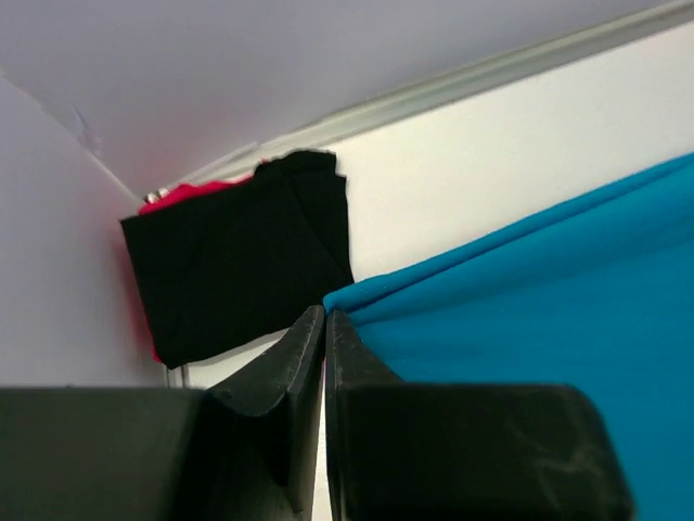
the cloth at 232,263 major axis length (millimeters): 291
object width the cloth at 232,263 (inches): 8
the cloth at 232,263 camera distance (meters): 0.55
